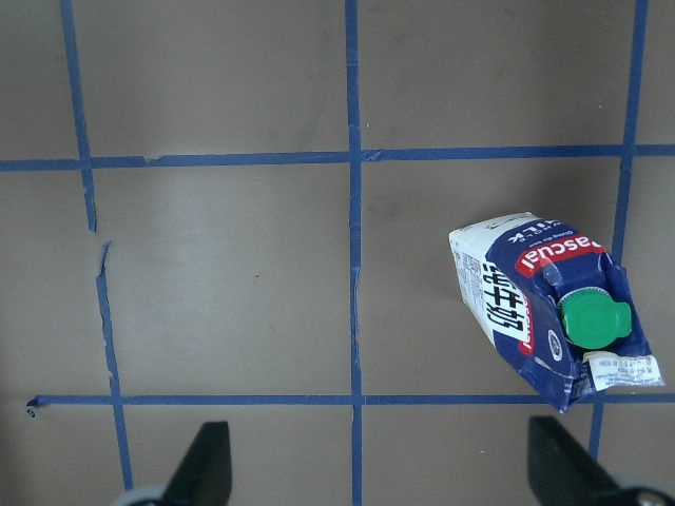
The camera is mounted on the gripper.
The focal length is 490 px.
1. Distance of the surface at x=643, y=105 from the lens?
Approximately 41.6 centimeters.
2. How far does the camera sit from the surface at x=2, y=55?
Approximately 42.5 centimeters.
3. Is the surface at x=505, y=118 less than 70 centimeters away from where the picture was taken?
Yes.
